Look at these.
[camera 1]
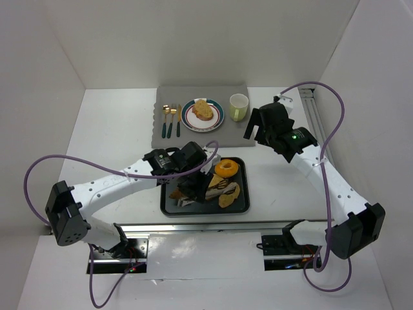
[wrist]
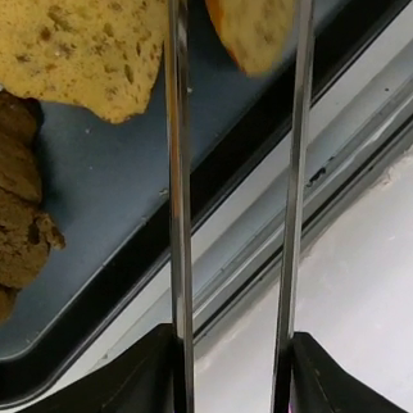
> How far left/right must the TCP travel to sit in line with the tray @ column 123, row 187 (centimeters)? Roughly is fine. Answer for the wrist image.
left by 6
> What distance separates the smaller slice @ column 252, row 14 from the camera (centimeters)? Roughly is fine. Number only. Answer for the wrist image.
21
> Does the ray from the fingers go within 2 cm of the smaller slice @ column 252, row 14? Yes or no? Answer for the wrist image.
no
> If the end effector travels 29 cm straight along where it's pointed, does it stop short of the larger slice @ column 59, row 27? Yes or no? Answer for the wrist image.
no
